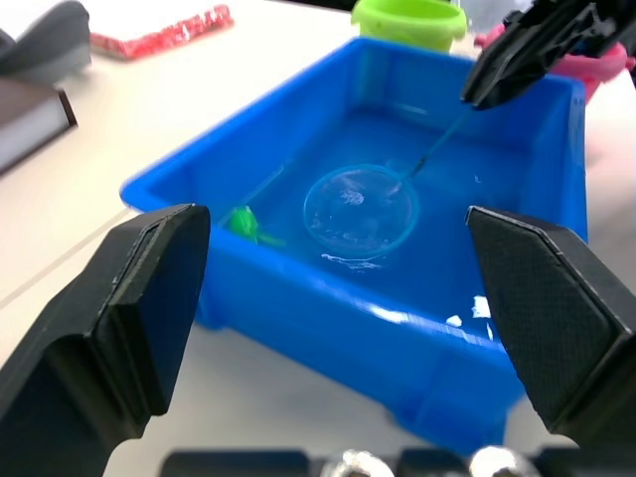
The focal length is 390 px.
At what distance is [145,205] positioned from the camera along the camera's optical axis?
164mm

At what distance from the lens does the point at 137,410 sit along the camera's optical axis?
0.065 m

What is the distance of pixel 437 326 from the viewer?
0.428 feet

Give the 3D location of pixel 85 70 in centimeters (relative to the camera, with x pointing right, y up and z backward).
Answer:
(-28.9, 20.9, -48.4)

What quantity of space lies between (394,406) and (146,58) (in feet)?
1.764

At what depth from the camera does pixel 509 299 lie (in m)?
0.080

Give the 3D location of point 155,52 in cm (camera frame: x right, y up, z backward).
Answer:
(-21.6, 24.6, -51.7)

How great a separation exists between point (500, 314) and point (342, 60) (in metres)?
0.286

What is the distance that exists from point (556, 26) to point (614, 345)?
8.91 inches

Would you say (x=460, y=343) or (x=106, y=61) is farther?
(x=106, y=61)

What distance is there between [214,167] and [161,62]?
1.255 ft

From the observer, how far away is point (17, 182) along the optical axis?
1.008 ft

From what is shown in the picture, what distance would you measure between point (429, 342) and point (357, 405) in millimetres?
72

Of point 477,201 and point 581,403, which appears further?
point 477,201

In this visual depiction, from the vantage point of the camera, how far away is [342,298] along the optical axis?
5.53 inches

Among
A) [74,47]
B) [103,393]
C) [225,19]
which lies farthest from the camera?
[225,19]

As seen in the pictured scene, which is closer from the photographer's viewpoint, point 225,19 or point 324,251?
point 324,251

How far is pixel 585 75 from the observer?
0.250 meters

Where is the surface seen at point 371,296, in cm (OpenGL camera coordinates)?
(1.9, -2.1, -14.0)

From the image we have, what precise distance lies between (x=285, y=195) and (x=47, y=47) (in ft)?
1.080

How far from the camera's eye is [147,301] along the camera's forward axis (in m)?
0.060

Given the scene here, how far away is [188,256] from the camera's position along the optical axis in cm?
7.9

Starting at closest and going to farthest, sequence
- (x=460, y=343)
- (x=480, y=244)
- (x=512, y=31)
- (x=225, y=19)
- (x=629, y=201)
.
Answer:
(x=480, y=244), (x=460, y=343), (x=512, y=31), (x=629, y=201), (x=225, y=19)
